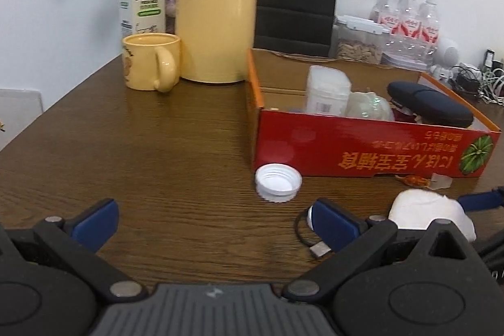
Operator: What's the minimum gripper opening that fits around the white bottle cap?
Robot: 4.3 centimetres, roughly.
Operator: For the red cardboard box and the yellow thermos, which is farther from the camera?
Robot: It's the yellow thermos.
